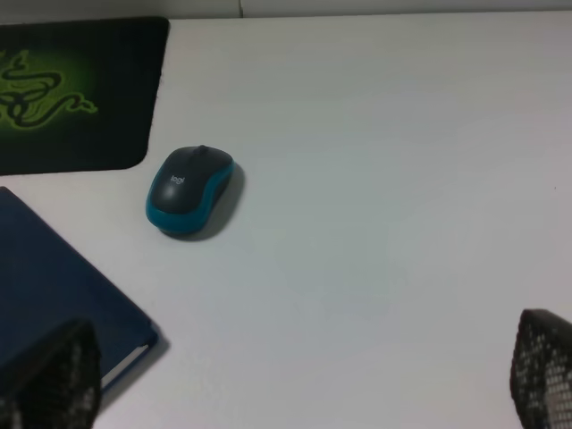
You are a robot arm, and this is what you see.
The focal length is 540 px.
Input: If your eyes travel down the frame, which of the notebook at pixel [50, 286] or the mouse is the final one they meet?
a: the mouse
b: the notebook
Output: b: the notebook
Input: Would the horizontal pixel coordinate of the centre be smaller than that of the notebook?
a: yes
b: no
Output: b: no
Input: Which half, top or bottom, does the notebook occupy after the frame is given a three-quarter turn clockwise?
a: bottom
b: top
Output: a: bottom
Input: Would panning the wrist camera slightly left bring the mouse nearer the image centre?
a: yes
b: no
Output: a: yes
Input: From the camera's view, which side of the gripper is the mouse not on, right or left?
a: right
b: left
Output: a: right
